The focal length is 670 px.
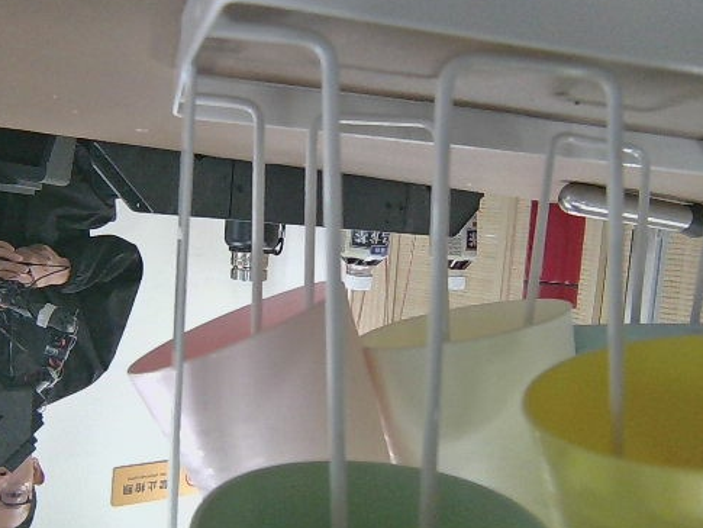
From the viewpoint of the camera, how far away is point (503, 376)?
208 mm

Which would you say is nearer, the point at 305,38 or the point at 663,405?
the point at 305,38

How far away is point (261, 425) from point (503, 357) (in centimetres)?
7.6

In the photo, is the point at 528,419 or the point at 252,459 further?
the point at 252,459

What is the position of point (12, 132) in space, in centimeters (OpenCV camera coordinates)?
(-22.6, -8.8, 44.0)

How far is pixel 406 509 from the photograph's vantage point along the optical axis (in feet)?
0.55

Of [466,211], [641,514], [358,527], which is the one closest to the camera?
[641,514]

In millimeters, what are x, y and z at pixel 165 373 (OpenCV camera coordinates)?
(-52, 31, 186)

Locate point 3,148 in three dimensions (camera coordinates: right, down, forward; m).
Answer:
(-0.233, -0.077, 0.441)

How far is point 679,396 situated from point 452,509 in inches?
2.56

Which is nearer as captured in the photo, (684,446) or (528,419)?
(528,419)

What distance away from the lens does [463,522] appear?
161 millimetres

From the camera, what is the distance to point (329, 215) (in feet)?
0.45

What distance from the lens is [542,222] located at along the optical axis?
0.26 m

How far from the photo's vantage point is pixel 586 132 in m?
0.27

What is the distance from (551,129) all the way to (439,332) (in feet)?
0.51

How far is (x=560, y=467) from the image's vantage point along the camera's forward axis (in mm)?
140

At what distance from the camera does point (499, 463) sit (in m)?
0.21

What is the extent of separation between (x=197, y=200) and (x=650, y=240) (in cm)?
60.3

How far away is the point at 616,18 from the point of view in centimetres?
12.3

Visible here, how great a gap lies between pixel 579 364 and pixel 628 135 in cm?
14.1

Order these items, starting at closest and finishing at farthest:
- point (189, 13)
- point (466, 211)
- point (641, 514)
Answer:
point (641, 514) → point (189, 13) → point (466, 211)

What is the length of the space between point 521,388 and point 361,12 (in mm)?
138
